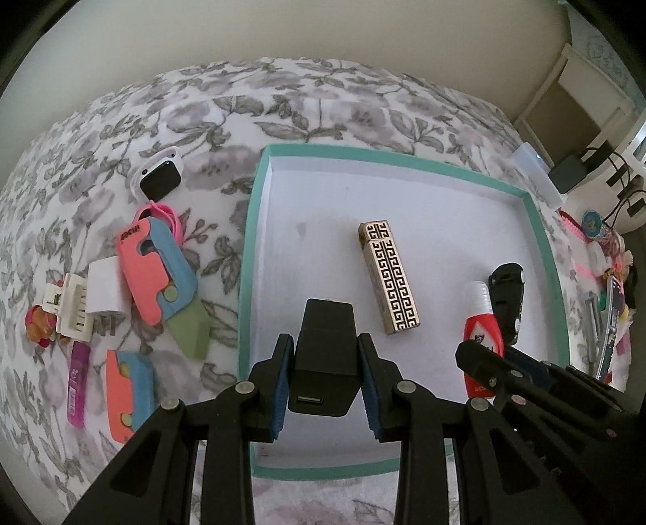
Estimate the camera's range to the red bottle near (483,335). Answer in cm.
12.2
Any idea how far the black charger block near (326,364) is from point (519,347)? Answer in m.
0.196
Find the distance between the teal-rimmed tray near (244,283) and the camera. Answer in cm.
13.7
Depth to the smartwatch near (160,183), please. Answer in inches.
6.7
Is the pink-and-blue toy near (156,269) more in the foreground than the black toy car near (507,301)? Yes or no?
yes
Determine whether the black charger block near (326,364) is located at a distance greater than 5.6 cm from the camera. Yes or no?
yes
